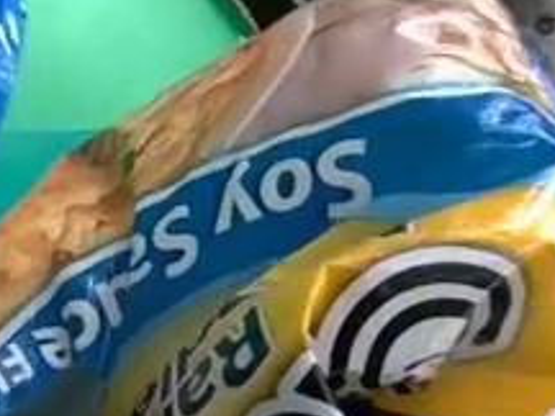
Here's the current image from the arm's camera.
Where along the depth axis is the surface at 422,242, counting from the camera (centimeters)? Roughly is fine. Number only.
9

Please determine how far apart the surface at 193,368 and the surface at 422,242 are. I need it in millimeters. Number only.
28

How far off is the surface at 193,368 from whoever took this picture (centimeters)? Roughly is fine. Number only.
9

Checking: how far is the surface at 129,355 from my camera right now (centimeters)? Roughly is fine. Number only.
10

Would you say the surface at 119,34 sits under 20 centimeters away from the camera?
nope

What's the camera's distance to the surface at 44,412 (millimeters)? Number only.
87

